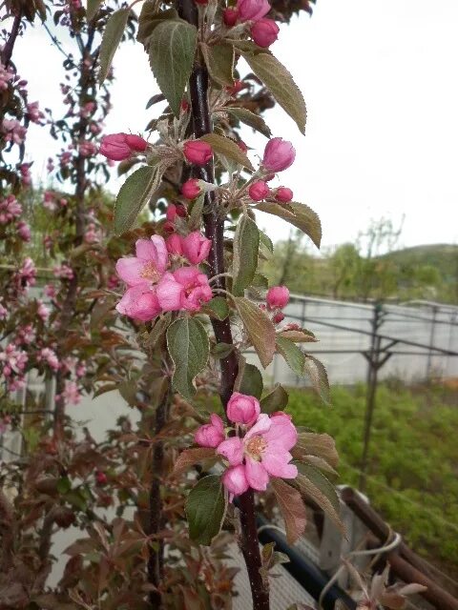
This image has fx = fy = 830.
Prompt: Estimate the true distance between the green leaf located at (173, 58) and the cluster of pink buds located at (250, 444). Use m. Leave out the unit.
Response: 0.273

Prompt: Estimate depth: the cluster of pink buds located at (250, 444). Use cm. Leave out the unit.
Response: 59.6

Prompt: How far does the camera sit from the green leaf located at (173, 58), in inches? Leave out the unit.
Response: 21.9

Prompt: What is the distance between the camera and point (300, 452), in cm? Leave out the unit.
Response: 66.2

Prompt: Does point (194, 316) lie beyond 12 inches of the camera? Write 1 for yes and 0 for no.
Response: 1

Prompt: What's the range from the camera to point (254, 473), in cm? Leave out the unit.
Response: 58.5

